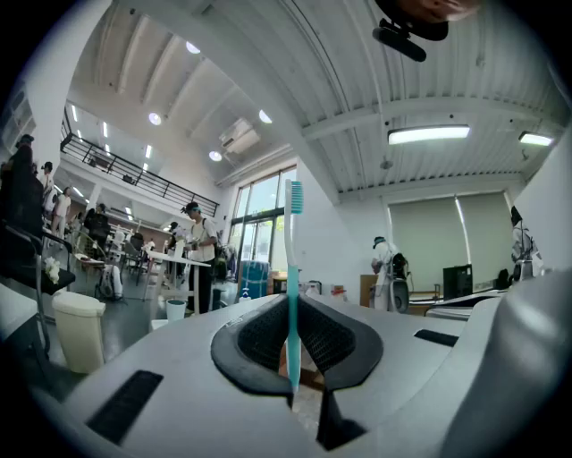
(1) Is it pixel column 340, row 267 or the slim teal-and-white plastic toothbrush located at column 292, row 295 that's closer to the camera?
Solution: slim teal-and-white plastic toothbrush located at column 292, row 295
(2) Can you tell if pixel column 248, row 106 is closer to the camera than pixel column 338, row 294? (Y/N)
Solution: N.
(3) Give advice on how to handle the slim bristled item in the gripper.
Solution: Grip it gently by the handle and keep the bristles from touching dirty surfaces.
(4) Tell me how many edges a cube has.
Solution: 12 edges
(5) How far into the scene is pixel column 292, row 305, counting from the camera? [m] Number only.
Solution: 0.10
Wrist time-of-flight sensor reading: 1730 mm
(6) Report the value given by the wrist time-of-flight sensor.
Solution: 1730 mm
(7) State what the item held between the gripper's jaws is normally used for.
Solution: Cleaning teeth
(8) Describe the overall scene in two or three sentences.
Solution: A gripper holds a slim teal and white toothbrush upright in the foreground. Behind it is a bright, high-ceilinged indoor workspace with white walls, large windows and a railed upper level. Several people are standing around the room, many of them on the left side.
